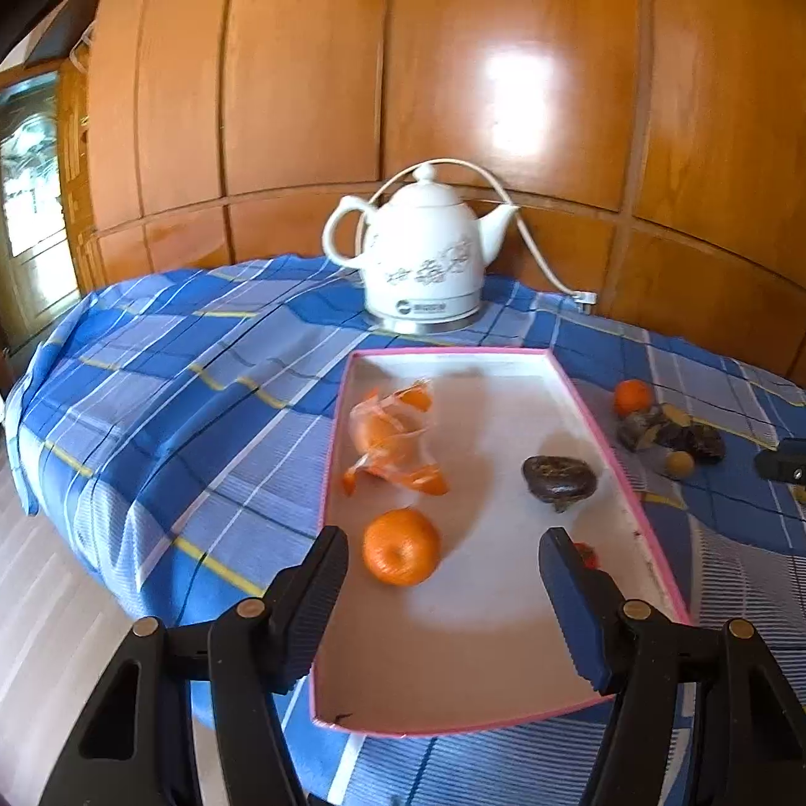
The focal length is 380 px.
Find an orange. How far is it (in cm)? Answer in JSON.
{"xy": [402, 544], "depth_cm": 18.4}
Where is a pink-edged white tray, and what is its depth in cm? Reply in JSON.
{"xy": [464, 650], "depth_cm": 17.2}
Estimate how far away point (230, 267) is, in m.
0.642
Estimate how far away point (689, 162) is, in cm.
34.6
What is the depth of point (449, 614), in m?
0.188
